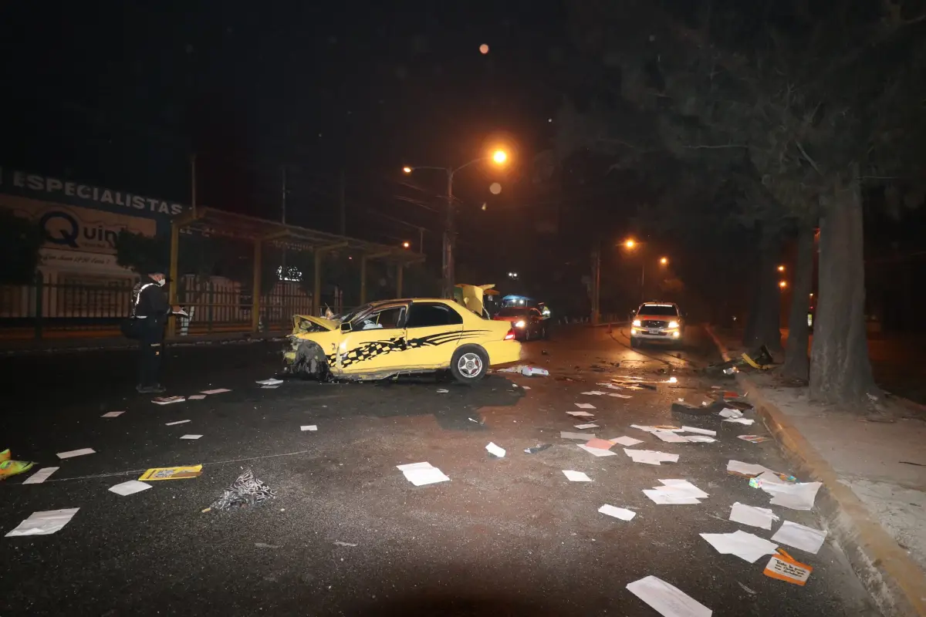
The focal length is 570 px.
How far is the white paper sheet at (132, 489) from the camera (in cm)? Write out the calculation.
Endpoints: (108, 490), (151, 485)
Real size ≈ 36.4 cm
Size in pixels = √((151 − 108)² + (490 − 485)²) = 43 px
Distance from the camera = focal length × real size ÷ size in pixels = 570 × 36.4 ÷ 43 = 482.5 cm
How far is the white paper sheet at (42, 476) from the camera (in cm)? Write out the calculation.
Endpoints: (22, 483), (58, 467)
Real size ≈ 34.7 cm
Size in pixels = √((58 − 22)² + (483 − 467)²) = 39 px
Distance from the camera = focal length × real size ÷ size in pixels = 570 × 34.7 ÷ 39 = 507.2 cm
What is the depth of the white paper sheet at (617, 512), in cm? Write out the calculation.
Endpoints: (599, 508), (634, 517)
Real size ≈ 29.5 cm
Size in pixels = √((634 − 599)² + (517 − 508)²) = 36 px
Distance from the camera = focal length × real size ÷ size in pixels = 570 × 29.5 ÷ 36 = 467.1 cm
